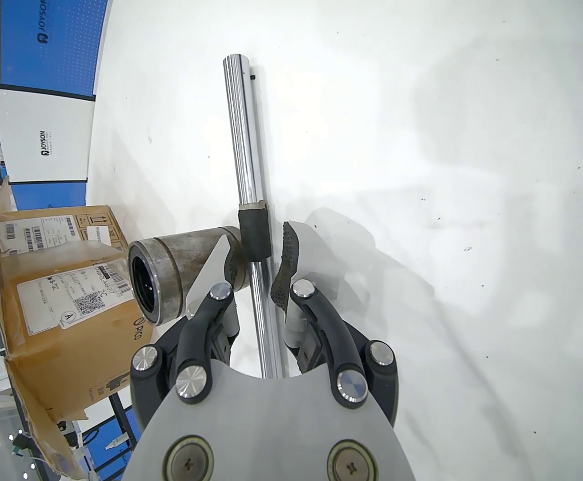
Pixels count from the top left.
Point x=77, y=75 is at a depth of 2.02 m.
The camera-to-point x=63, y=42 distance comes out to 1.73 m.
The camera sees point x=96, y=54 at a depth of 1.96 m.
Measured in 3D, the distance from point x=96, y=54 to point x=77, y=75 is 0.30 m.
